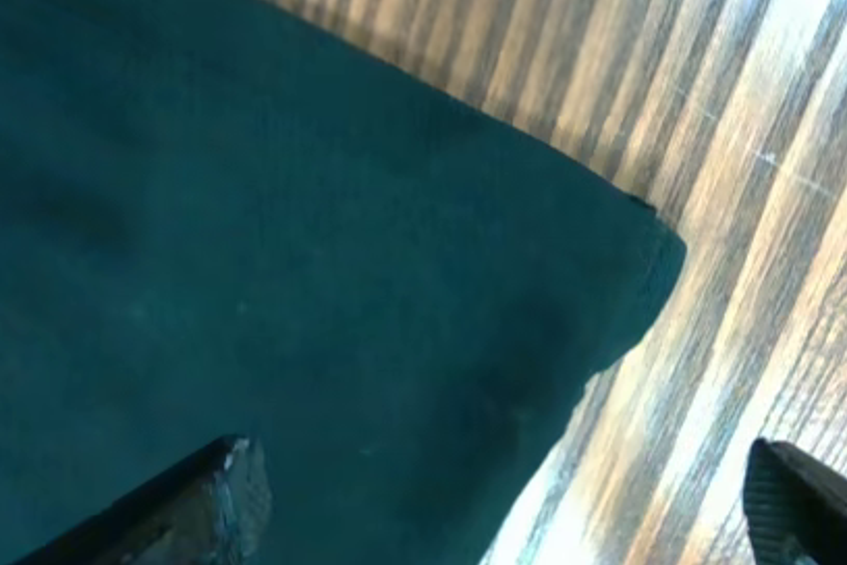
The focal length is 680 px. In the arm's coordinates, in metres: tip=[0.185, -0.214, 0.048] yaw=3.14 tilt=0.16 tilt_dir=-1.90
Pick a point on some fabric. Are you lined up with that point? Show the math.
Fabric: pixel (204, 237)
Going straight down, the gripper lands at: (492, 310)
Error right in the image ≈ -0.062 m
Error up in the image ≈ 0.017 m
Image right, in the arm's axes = (cos(yaw), sin(yaw)) = (cos(3.14), sin(3.14)) = (-1.000, 0.002)
Image up, in the arm's axes = (-sin(yaw), cos(yaw)) = (-0.002, -1.000)
Move = error right × image right + error up × image up = -0.062 × (-1.000, 0.002) + 0.017 × (-0.002, -1.000) = (0.062, -0.017) m
Target = tip + move = (0.185, -0.214) + (0.062, -0.017) = (0.247, -0.231) m
Distance to move = √(0.062² + (-0.017)²) = 0.064 m
Lined up (within 0.02 m)? 0.064 ≥ 0.02, so no
